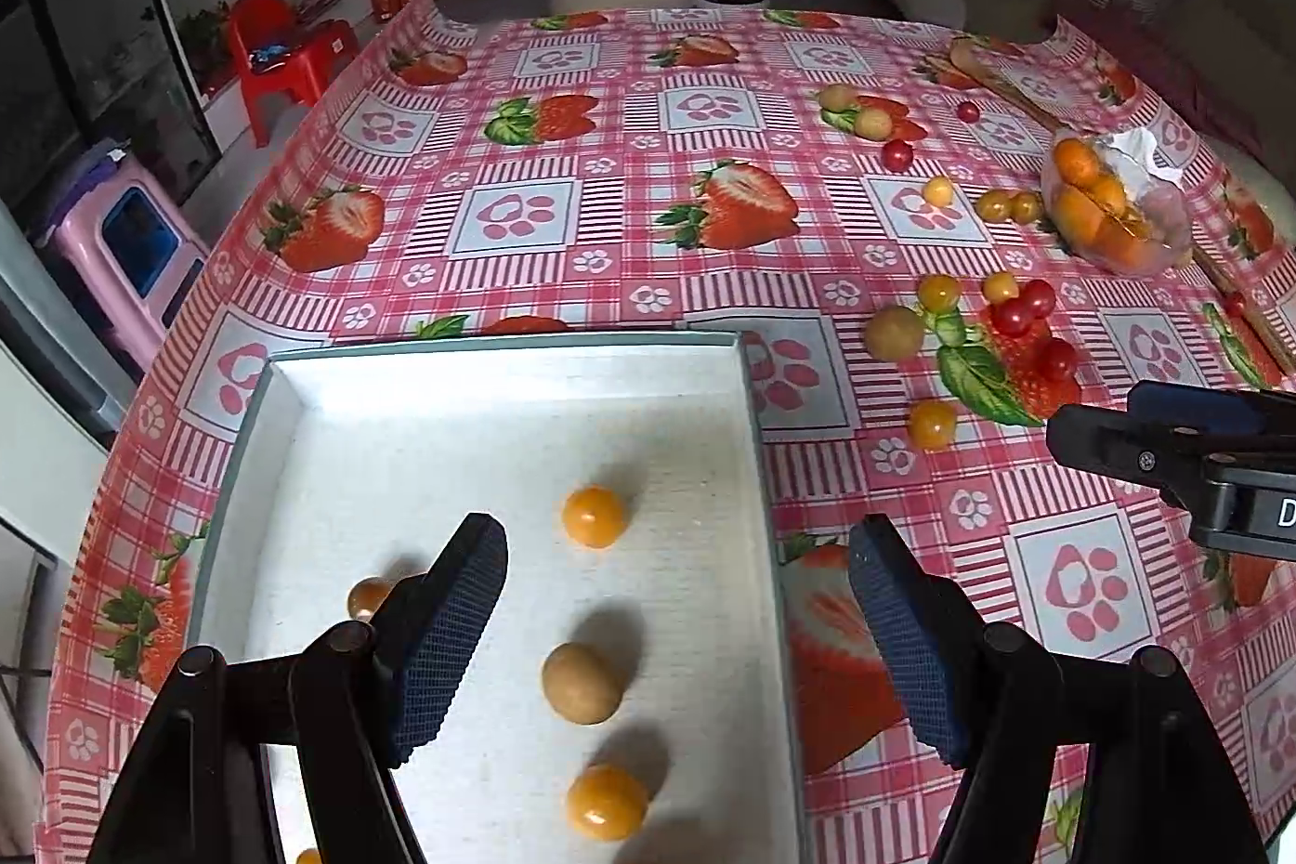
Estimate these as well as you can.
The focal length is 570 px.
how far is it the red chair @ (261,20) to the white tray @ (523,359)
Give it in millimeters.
2091 mm
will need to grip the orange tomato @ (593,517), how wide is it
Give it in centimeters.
2.3 cm
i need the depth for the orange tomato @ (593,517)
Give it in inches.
7.4 in
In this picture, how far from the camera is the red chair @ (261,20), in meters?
1.288 m
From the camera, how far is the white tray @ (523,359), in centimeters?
21.9 cm
